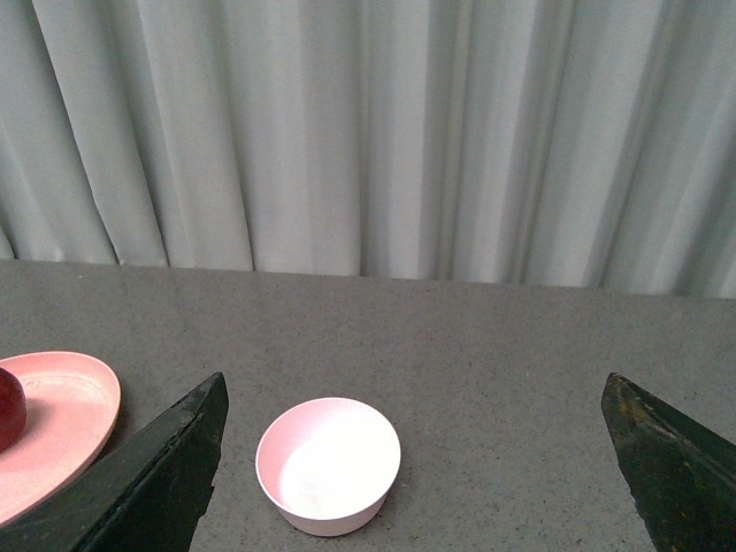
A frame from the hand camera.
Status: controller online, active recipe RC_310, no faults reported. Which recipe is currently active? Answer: The active recipe is RC_310.
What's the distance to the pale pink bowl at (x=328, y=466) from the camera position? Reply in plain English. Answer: The distance from the camera to the pale pink bowl at (x=328, y=466) is 42.7 cm.
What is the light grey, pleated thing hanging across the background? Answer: It is a curtain.
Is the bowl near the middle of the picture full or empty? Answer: Empty
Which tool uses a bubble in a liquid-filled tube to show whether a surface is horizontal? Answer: A spirit level uses a bubble to show whether a surface is horizontal.
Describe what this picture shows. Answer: A pale pink bowl sits on a dark grey surface between two black gripper fingers, with a pink dish holding a round dark red object at the left and a grey curtain behind.
